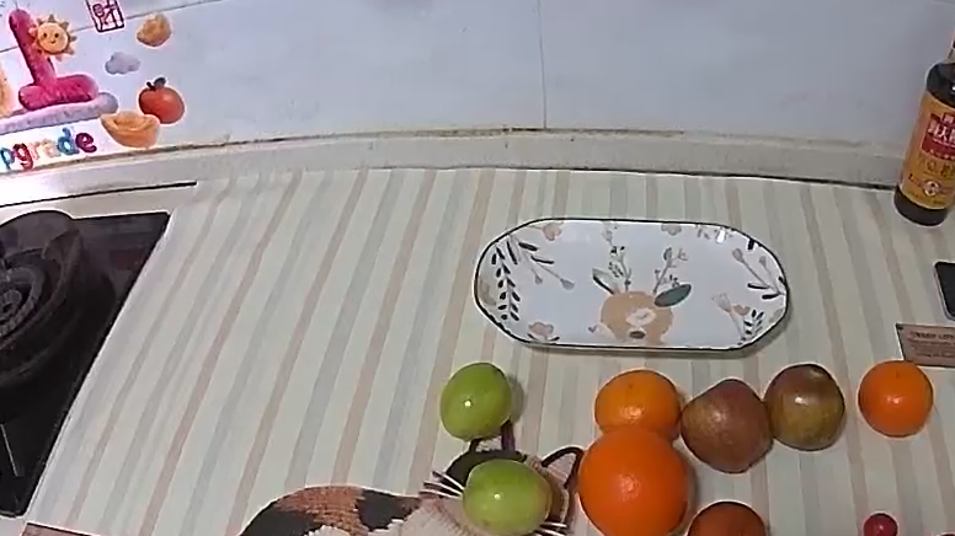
- Would someone be mistaken to describe the floral tray at column 554, row 284 as smaller than the green apple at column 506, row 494?
- Yes.
- Is the statement that the floral tray at column 554, row 284 outsizes the green apple in real life untrue?
- No.
- If I want to set a napkin beside the green apple on the side away from the smaller orange at column 896, row 395, which side of the green apple is that in the image, left or right?
- Left.
- As a shutter curtain closes across the frame starting from the left, which is hidden last, the green apple or the smaller orange at column 896, row 395?
- The smaller orange.
